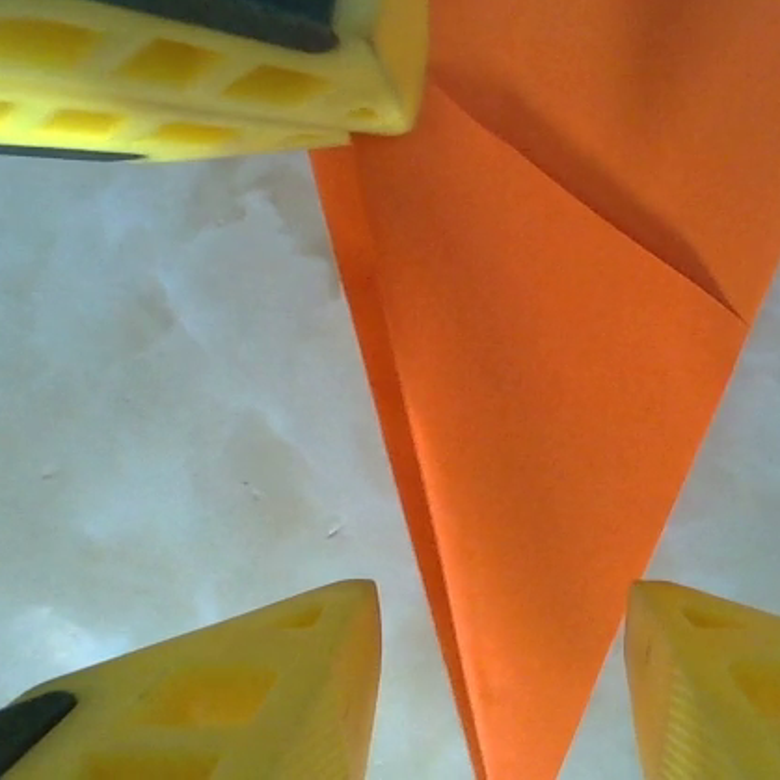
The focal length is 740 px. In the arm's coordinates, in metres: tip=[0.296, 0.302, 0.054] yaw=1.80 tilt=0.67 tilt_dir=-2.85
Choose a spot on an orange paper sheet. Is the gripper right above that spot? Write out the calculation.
Orange paper sheet: at (561, 254)
Where the gripper would land: (514, 585)
Offset right in the picture ≈ 0.010 m
Offset up in the picture ≈ 0.059 m
Picture right, in the arm's axes = (cos(yaw), sin(yaw)) = (cos(1.80), sin(1.80)) = (-0.227, 0.974)
Picture up, in the arm's axes = (-sin(yaw), cos(yaw)) = (-0.974, -0.227)
Move = offset right × picture right + offset up × picture up = 0.010 × (-0.227, 0.974) + 0.059 × (-0.974, -0.227) = (-0.060, -0.004) m
Target = tip + move = (0.296, 0.302) + (-0.060, -0.004) = (0.236, 0.298) m
Distance to move = √((-0.060)² + (-0.004)²) = 0.060 m
Lined up (within 0.02 m)? 0.060 ≥ 0.02, so no
